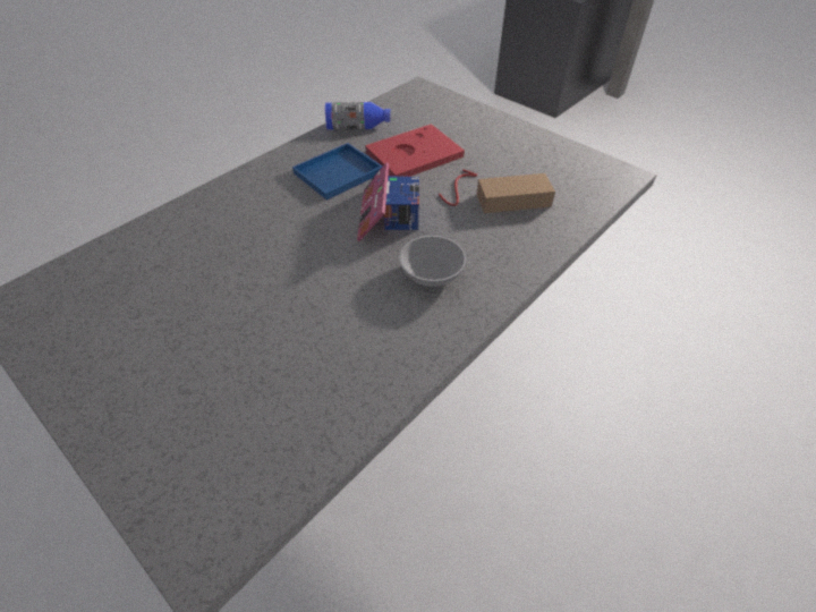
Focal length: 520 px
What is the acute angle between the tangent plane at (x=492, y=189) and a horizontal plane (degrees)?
0

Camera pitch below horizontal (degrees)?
48

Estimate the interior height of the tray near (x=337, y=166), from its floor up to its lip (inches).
0.5

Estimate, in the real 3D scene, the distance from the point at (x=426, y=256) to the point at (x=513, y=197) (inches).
8.8

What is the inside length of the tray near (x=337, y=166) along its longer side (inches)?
5.5

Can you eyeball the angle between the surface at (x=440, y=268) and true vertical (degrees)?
89

